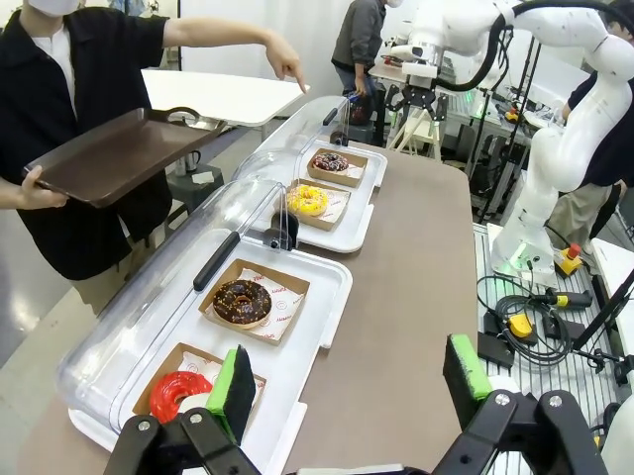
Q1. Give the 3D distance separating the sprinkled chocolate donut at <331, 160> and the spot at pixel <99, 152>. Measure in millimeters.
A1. 580 mm

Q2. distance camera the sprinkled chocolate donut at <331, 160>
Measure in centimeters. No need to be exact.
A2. 93 cm

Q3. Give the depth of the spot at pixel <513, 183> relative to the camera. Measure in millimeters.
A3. 2383 mm

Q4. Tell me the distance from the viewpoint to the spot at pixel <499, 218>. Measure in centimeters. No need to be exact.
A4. 251 cm

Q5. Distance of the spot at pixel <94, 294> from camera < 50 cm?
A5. Nope

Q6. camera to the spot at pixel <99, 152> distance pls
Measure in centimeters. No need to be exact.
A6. 53 cm

